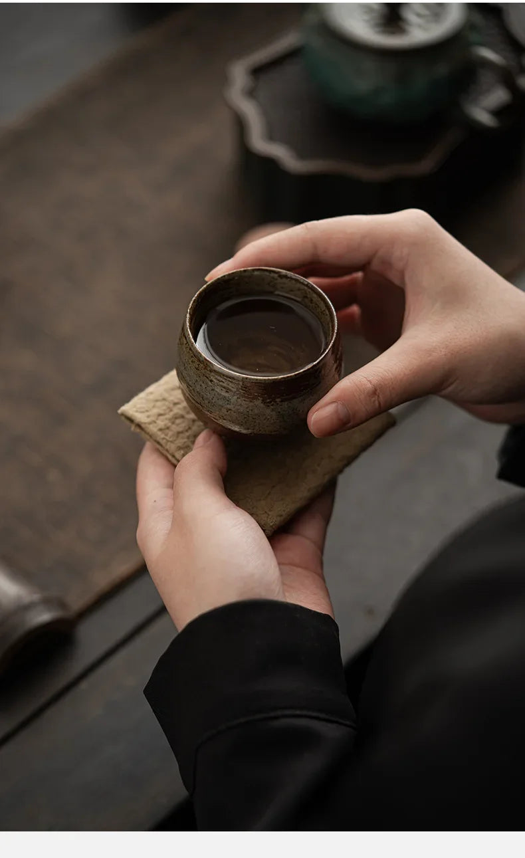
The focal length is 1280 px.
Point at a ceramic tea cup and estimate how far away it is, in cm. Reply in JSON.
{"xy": [250, 389], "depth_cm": 49.8}
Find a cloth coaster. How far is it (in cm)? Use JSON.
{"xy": [252, 460], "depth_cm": 56.0}
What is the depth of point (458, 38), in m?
0.759
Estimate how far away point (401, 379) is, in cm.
52.9
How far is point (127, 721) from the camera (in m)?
0.599
